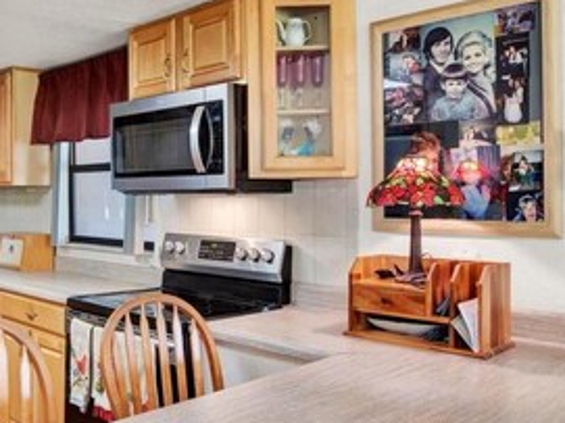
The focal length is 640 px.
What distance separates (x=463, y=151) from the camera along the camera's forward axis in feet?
7.44

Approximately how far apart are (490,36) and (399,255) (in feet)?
2.53

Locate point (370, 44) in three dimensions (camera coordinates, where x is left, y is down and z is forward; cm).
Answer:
(-30, -61, 247)

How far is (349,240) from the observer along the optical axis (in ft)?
8.39

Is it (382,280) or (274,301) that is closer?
(382,280)

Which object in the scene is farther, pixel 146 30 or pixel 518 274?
pixel 146 30

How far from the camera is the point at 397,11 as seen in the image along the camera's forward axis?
2404 mm

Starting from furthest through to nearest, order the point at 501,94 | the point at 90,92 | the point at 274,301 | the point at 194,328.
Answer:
the point at 90,92, the point at 274,301, the point at 501,94, the point at 194,328

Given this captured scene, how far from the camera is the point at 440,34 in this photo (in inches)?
91.2

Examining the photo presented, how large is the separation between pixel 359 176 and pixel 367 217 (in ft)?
0.52

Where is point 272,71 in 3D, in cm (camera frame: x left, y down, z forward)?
(5, -52, 243)

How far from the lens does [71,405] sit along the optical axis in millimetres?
2697

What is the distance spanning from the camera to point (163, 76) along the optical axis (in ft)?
8.94

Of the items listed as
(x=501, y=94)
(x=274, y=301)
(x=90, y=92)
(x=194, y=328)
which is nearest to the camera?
(x=194, y=328)

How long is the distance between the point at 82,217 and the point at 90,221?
0.10 metres

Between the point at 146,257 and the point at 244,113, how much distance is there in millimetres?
1223

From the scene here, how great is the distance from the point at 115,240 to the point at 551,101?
2.33 m

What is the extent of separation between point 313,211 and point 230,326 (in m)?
0.68

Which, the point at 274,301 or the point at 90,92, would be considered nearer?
the point at 274,301

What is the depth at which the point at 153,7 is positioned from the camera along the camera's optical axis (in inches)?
100

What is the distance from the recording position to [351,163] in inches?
97.6

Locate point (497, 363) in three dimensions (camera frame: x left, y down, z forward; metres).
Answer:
(-0.55, 0.40, 1.85)

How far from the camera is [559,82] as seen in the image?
6.91 feet
